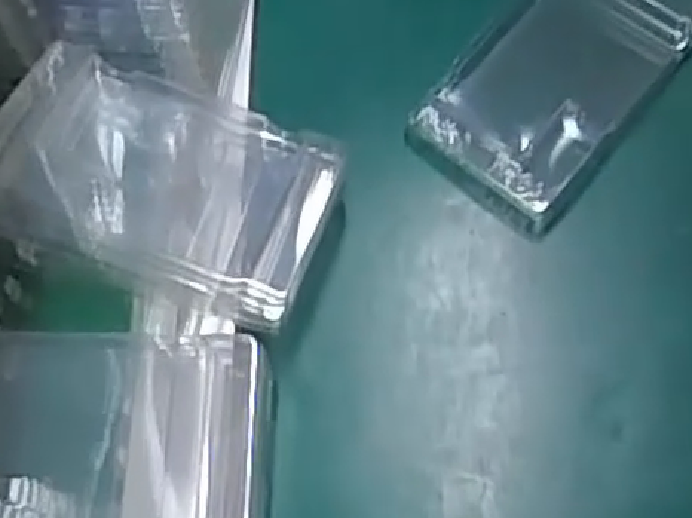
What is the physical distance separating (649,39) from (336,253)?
174mm

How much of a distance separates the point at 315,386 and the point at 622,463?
0.116 meters

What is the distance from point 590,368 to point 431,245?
78 millimetres

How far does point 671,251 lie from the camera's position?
0.385 metres

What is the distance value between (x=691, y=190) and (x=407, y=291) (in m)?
0.125

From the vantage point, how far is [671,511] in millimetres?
358

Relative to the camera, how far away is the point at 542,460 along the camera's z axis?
0.362 m

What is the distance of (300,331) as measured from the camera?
1.259 ft

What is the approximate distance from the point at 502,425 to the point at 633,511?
0.054 m

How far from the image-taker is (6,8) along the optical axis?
15.08 inches

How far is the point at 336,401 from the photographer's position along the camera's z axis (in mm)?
371

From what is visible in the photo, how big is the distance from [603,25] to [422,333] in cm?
17.0

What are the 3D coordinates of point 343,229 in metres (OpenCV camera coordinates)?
(-0.001, -0.013, 0.402)

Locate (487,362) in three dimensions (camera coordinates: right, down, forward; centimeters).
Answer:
(5.4, 3.9, 37.5)

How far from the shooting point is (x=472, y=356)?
14.80 inches

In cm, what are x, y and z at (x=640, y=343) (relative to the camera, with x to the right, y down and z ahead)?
(11.3, 3.2, 37.4)

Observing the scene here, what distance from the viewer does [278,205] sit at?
38.8 centimetres

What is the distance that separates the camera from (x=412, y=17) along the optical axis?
824 mm
